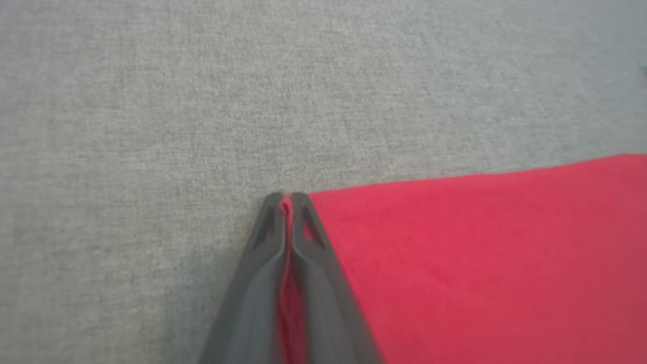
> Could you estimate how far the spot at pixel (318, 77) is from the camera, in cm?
11.8 cm
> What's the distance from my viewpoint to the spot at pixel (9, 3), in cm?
9.0 cm
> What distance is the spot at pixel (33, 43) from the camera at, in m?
0.088 m
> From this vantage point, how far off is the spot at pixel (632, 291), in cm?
12.7 cm
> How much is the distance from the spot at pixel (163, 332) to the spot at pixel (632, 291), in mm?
166 mm
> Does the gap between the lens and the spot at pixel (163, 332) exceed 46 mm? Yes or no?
yes
